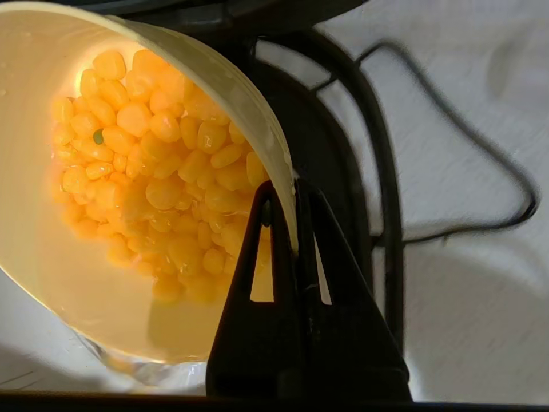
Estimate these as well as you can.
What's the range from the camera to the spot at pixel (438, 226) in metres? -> 0.334
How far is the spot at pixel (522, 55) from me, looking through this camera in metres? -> 0.337
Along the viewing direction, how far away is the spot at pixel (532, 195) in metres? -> 0.326
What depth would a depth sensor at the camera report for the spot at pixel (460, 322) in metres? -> 0.317
